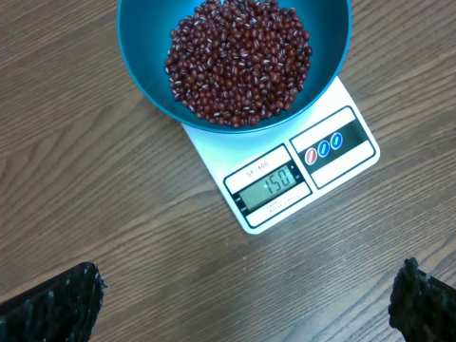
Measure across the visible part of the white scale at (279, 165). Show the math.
Actual size: about 15.1 cm
Edge pixels: (216, 182), (354, 103)
Apparent size = sqrt((354 - 216)^2 + (182 - 103)^2) = 159 px
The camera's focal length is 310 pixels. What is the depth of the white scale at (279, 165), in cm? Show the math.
Distance = focal length * actual size / apparent size = 310 * 15.1 / 159 = 29.4 cm
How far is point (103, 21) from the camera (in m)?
0.328
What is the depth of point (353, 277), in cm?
30.2
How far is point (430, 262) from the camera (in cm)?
30.3
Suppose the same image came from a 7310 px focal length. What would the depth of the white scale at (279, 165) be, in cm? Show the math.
Distance = focal length * actual size / apparent size = 7310 * 15.1 / 159 = 694.2 cm
